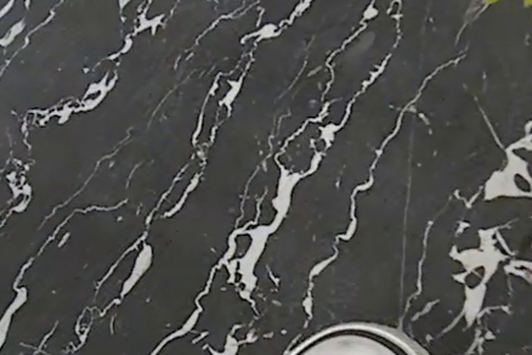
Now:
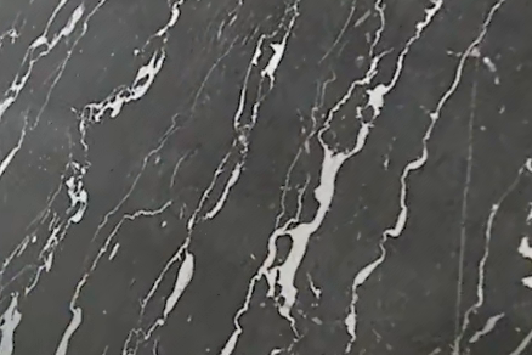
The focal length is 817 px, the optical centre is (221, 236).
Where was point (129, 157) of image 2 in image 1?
[79, 159]
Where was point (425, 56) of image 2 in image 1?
[370, 107]
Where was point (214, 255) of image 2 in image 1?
[173, 247]
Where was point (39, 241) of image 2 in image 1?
out of view
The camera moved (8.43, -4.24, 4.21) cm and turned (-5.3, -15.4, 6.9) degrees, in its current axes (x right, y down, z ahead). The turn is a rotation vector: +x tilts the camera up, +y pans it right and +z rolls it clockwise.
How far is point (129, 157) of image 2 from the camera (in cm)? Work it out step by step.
Same point in image 1: (79, 159)
Lens distortion: small, but non-square pixels can throw off triangulation
Estimated depth ≈ 41.8 cm
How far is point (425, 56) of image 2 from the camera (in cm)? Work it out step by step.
Same point in image 1: (370, 107)
Lens distortion: small, but non-square pixels can throw off triangulation
Estimated depth ≈ 30.8 cm
